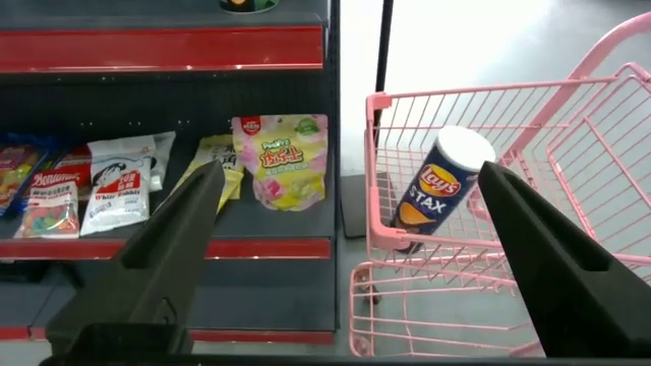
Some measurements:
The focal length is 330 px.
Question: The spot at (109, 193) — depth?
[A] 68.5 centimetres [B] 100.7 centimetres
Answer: A

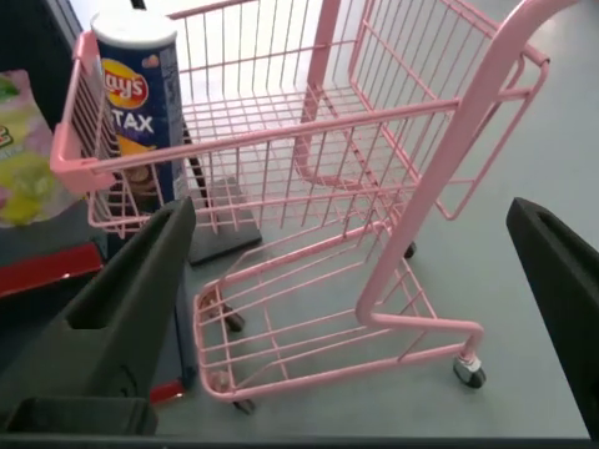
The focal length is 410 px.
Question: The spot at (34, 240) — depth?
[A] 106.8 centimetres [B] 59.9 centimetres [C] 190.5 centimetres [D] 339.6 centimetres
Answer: B

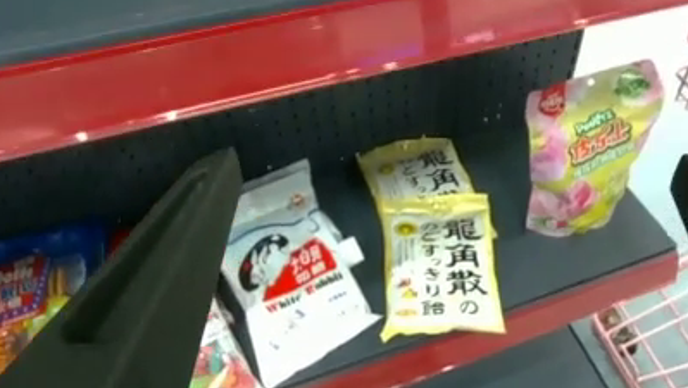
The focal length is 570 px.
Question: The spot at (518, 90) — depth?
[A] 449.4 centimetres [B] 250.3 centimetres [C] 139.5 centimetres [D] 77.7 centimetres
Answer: D

